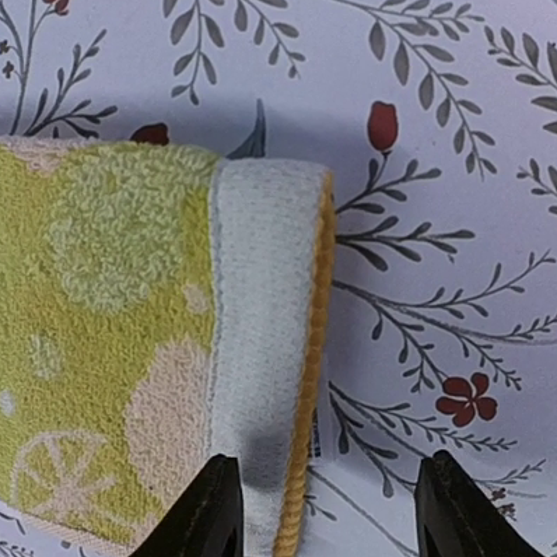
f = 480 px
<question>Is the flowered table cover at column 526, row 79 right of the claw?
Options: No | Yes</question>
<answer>Yes</answer>
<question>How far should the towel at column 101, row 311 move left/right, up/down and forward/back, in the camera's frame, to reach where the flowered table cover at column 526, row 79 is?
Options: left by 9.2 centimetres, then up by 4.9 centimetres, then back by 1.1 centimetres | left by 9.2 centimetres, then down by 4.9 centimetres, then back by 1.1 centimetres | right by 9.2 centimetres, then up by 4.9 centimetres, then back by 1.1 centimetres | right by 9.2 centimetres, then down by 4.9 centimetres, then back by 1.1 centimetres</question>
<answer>right by 9.2 centimetres, then up by 4.9 centimetres, then back by 1.1 centimetres</answer>
